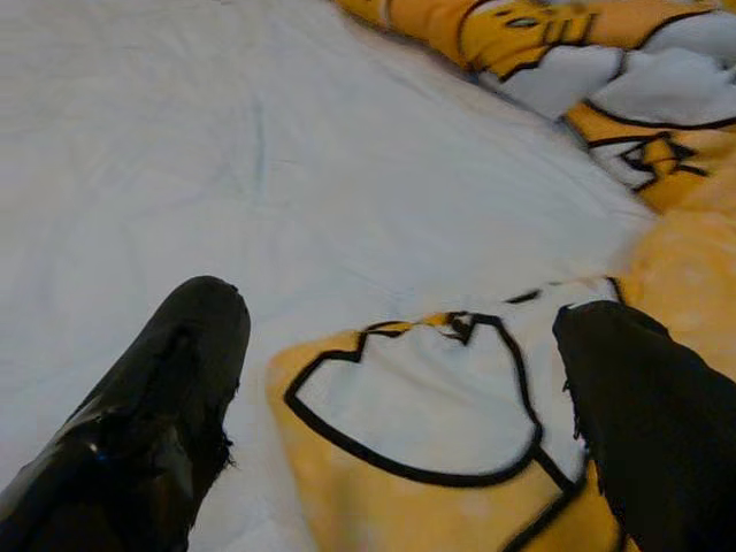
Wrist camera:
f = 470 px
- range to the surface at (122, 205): 317 millimeters
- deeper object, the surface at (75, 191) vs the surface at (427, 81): the surface at (427, 81)
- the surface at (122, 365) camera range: 69 millimeters
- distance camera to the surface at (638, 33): 367 millimeters
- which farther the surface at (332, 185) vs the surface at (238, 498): the surface at (332, 185)
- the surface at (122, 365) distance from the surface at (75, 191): 312 millimeters
